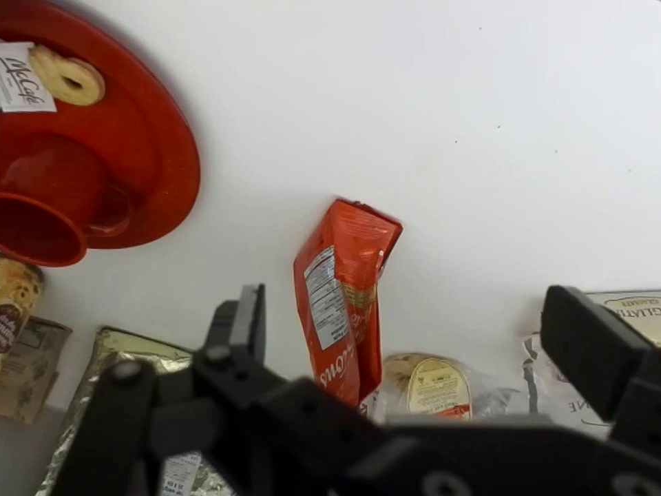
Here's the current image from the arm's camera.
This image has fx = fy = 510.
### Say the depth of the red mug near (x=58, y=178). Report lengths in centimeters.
Approx. 39.5 centimeters

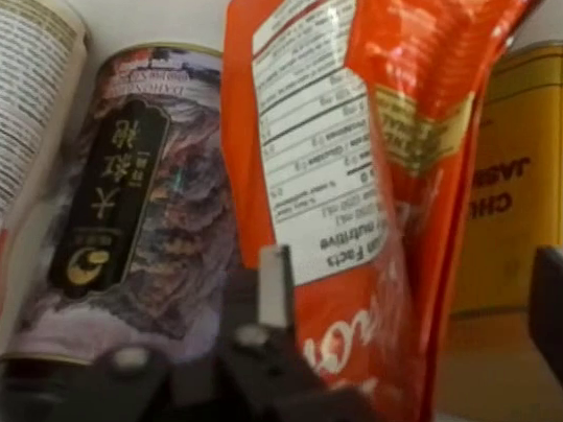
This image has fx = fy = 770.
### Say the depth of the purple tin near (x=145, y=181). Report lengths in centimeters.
Approx. 28.4 centimeters

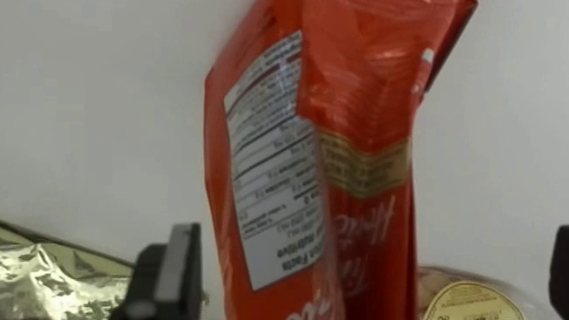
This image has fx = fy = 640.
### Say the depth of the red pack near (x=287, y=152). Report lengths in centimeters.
Approx. 21.5 centimeters

